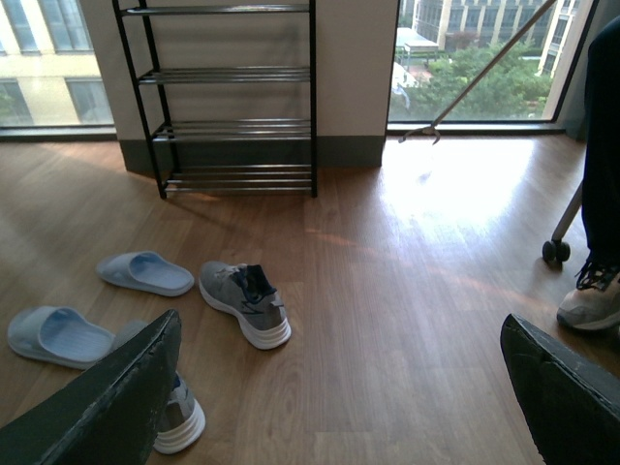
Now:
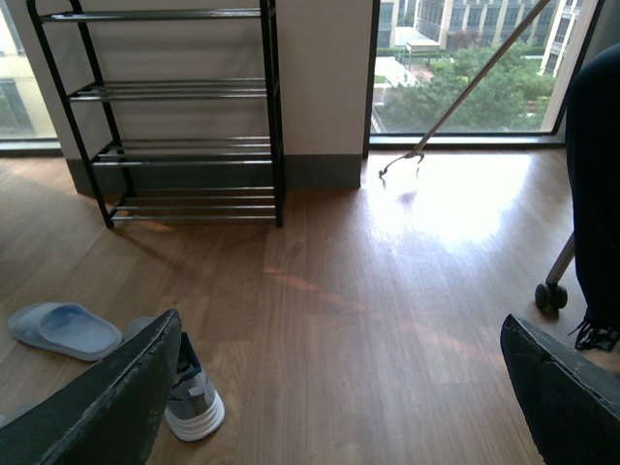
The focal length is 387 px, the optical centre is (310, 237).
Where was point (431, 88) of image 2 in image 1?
[430, 88]
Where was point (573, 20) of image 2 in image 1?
[570, 22]
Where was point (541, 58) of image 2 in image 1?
[538, 59]
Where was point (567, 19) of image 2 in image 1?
[564, 21]
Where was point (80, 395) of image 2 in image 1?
on the gripper
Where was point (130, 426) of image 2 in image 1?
on the gripper
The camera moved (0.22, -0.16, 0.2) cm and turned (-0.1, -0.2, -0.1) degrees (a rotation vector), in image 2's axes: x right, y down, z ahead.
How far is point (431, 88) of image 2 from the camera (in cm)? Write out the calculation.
In image 1: (430, 88)
Lens distortion: small
Corrected for the turn = (430, 88) rotated by (0.1, 0.2, 0.1) degrees = (432, 87)
Disparity in x = 432 - 431 = 1 px, too small to triangulate
Depth ≈ 161.7 cm
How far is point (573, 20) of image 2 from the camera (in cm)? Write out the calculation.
In image 1: (570, 22)
Lens distortion: small
Corrected for the turn = (570, 22) rotated by (0.1, 0.2, 0.1) degrees = (573, 21)
Disparity in y = 21 - 20 = 1 px, too small to triangulate
Depth ≈ 147.6 cm
